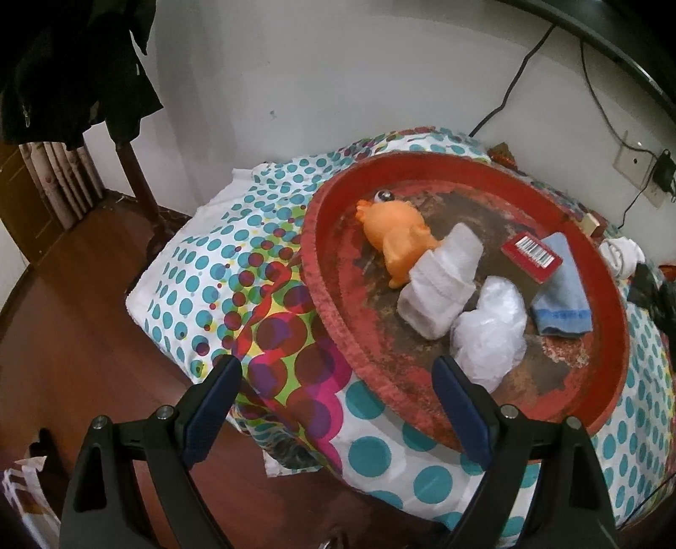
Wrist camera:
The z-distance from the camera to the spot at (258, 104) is 0.512 m.
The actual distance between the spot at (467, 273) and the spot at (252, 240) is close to 0.310 m.
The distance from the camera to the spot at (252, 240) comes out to 0.369 m.
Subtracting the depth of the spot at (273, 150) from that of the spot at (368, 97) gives -0.201 m.
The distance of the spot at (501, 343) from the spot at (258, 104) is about 0.687 m.
